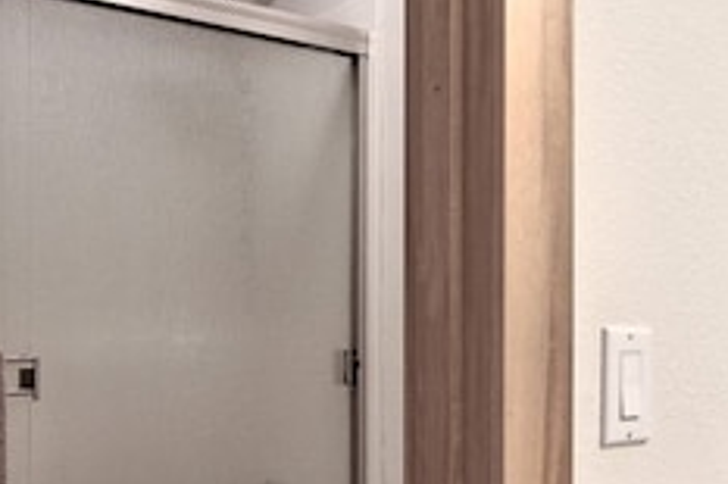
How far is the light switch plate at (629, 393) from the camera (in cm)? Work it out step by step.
Endpoints: (626, 325), (625, 446)
Actual span ≈ 10.7 cm
Span in the image = √((626 - 625)² + (446 - 325)²) = 121 px
Focal length ≈ 910 px
Distance from the camera = focal length · actual span / span in the image = 910 · 10.7 / 121 = 80.5 cm
